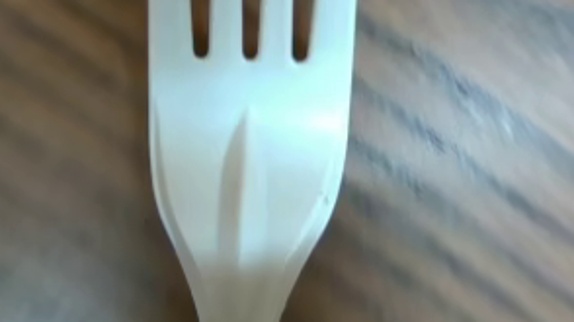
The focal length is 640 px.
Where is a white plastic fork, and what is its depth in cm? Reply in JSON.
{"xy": [248, 114], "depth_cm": 8.9}
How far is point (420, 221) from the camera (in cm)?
9.7
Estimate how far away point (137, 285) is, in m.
0.10
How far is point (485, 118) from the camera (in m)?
0.09
